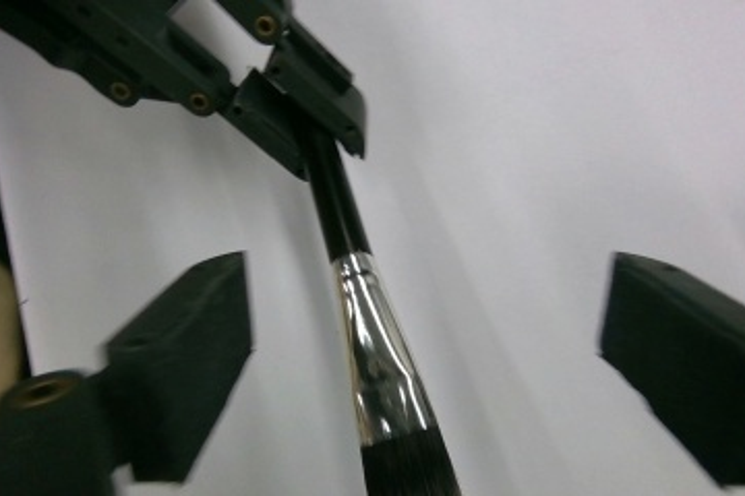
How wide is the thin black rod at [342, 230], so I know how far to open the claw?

Roughly 1.1 cm.

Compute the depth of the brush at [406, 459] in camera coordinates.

Its depth is about 9.7 cm.

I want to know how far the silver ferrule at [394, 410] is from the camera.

The silver ferrule at [394, 410] sits about 10.0 cm away.

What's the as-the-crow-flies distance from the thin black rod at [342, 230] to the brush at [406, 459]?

roughly 5.7 cm

